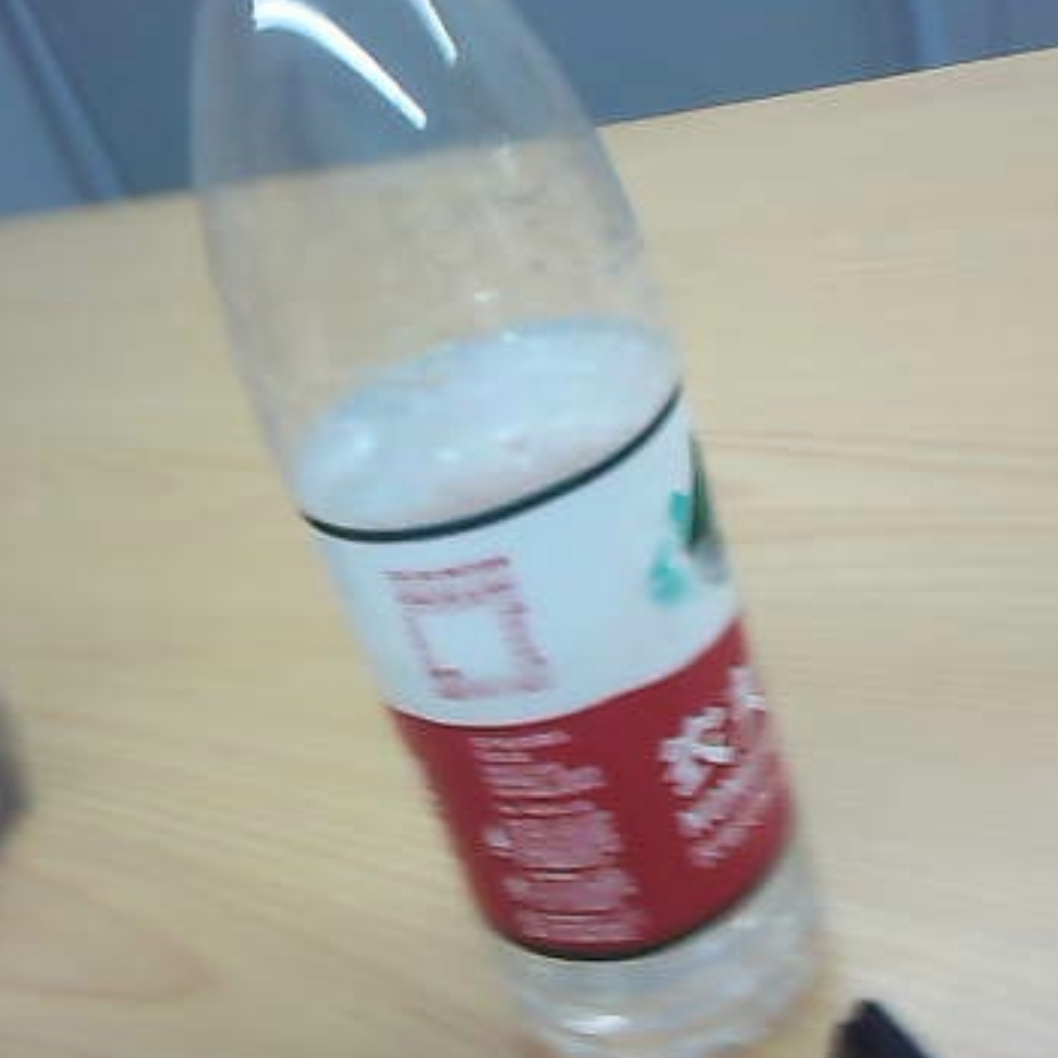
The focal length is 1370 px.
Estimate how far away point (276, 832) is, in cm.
35.1
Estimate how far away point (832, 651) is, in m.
0.341
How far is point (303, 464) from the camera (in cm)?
19.5
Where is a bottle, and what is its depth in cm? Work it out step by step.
Position in the image: (451, 340)
Edge pixels: (284, 473), (673, 350)
Size in pixels = √((673 − 284)² + (473 − 350)²) = 408 px
Real size ≈ 5.9 cm
Depth = focal length × real size / size in pixels = 1370 × 5.9 / 408 = 19.8 cm
